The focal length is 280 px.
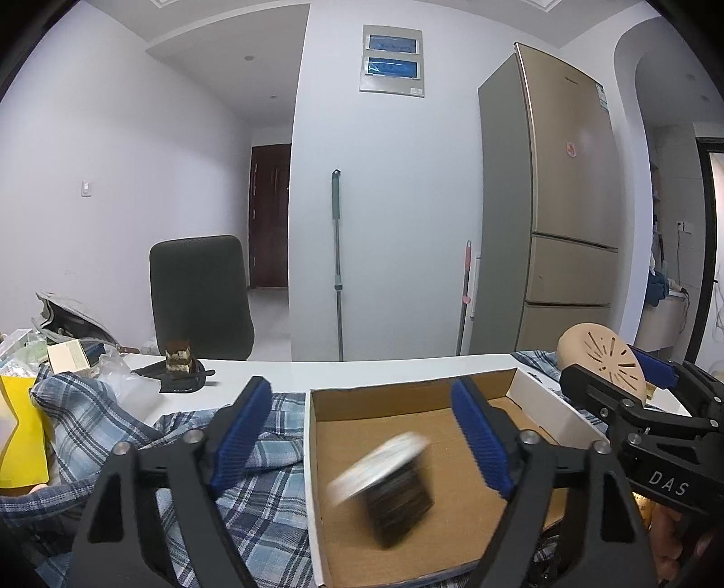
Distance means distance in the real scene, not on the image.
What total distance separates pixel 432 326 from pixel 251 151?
370.7 cm

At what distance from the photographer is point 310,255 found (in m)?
1.296

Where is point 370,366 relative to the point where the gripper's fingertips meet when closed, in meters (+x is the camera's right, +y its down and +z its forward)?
(0.013, 0.052, 0.262)

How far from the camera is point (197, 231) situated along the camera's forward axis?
7.797ft

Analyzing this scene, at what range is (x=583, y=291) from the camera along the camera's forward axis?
2.779 ft

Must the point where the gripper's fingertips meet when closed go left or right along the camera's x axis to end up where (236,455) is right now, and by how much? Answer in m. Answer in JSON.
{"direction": "left", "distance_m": 0.041}

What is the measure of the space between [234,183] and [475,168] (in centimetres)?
306.6

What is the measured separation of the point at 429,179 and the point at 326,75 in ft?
2.538

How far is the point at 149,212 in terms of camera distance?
1586 mm

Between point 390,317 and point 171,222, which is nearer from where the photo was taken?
point 390,317

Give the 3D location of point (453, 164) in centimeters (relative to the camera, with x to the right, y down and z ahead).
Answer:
(44.8, -69.0, 118.9)

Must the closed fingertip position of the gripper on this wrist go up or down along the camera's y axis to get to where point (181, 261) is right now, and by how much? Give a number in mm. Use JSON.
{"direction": "up", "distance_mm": 180}

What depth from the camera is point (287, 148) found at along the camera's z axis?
11.130 feet

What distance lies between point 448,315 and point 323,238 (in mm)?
737

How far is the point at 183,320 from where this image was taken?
2.723 ft

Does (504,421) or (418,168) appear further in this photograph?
(418,168)

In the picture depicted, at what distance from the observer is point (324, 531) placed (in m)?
0.140

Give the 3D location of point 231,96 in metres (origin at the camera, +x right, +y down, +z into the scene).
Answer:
(-1.441, -2.308, 2.159)

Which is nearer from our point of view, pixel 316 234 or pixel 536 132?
pixel 536 132

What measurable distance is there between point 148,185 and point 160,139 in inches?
16.46

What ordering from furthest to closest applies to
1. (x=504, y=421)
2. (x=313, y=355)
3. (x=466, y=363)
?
(x=313, y=355)
(x=466, y=363)
(x=504, y=421)

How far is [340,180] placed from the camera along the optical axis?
47.64 inches

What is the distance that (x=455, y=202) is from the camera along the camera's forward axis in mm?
1241

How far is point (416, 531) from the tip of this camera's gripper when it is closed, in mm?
125

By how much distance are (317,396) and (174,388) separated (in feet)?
0.660

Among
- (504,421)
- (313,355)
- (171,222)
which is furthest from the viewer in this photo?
(171,222)

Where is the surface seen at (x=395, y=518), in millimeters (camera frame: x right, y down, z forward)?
(21, 132, 134)
